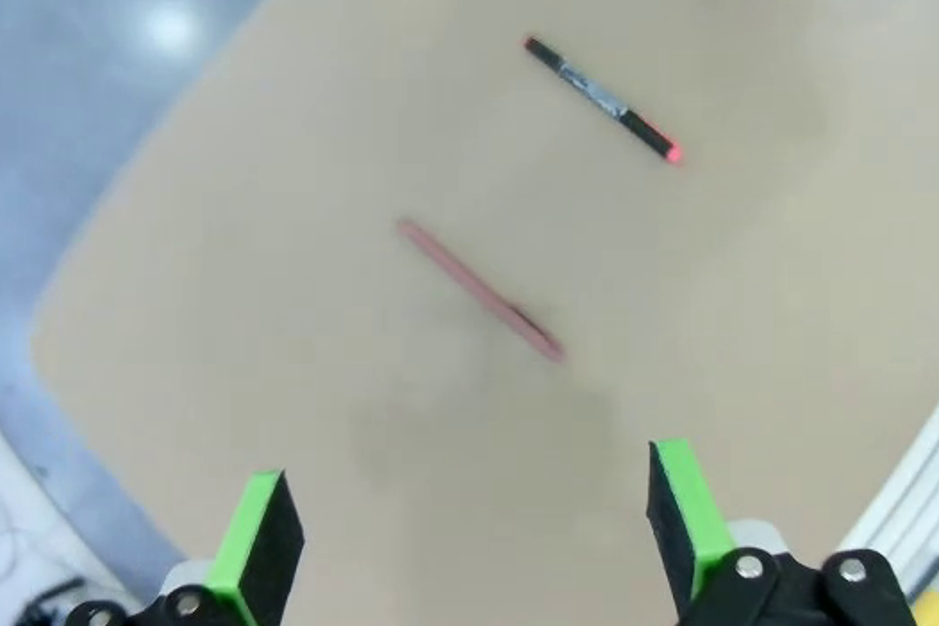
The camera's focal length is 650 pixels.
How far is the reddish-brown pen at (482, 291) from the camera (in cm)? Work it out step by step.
True span: about 14.1 cm
Endpoints: (400, 222), (563, 358)
Span in pixels = sqrt((563 - 400)^2 + (358 - 222)^2) = 212 px
Depth = focal length * true span / span in pixels = 650 * 14.1 / 212 = 43.2 cm
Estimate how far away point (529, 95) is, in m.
0.433
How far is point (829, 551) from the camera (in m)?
0.378
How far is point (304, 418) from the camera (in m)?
0.435
